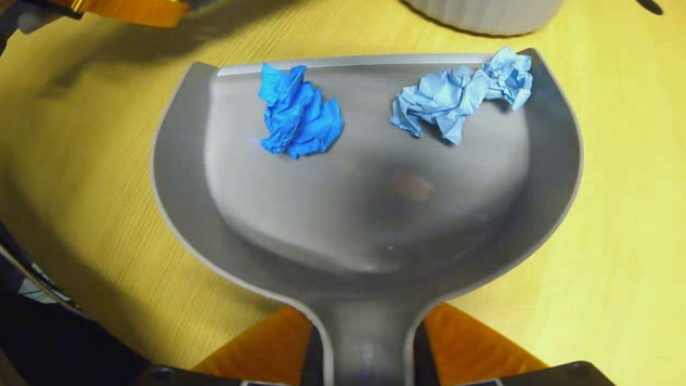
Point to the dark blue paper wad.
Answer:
[299, 114]
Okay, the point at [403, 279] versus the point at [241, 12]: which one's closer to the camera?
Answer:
the point at [403, 279]
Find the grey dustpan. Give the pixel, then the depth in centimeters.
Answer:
[371, 203], 18 cm
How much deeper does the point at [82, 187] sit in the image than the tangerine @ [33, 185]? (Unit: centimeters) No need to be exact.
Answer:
The camera can't see the tangerine from here.
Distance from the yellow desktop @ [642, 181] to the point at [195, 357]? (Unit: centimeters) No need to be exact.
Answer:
32 cm
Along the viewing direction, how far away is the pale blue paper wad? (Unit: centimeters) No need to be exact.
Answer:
17 cm
